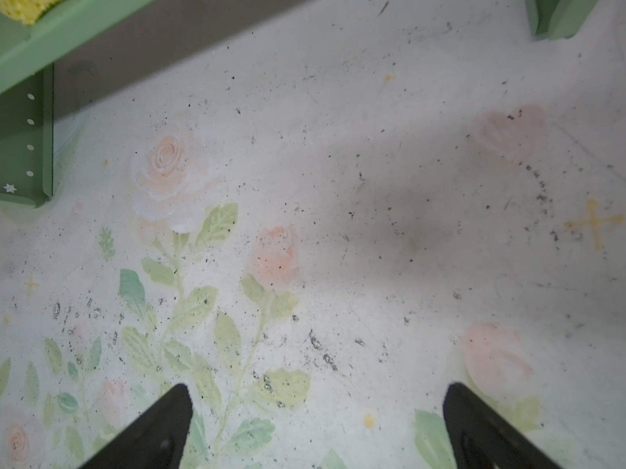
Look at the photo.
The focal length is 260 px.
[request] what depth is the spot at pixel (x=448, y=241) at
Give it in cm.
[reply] I'd say 16.8 centimetres.
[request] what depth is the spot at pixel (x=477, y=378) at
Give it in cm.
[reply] I'd say 15.4 centimetres.
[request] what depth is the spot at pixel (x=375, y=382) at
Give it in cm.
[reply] I'd say 17.4 centimetres.
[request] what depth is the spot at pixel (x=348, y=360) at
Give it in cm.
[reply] I'd say 18.2 centimetres.
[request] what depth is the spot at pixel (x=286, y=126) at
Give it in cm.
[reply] I'd say 21.9 centimetres.
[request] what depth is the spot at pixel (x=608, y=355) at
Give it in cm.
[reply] I'd say 13.5 centimetres.
